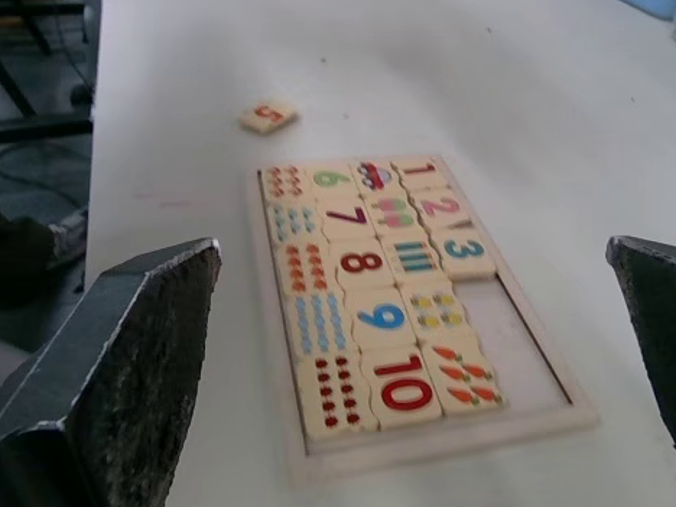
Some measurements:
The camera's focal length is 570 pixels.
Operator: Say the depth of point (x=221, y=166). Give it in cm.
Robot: I'd say 34.9 cm.
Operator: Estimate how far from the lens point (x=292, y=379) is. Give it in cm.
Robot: It's roughly 23.7 cm from the lens.
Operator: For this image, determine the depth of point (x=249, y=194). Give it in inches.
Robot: Approximately 13.0 in.
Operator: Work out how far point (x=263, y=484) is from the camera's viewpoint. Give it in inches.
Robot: 8.1 in.
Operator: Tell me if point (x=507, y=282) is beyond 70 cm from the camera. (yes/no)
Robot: No.
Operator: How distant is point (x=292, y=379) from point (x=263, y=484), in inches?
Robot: About 1.7 in.
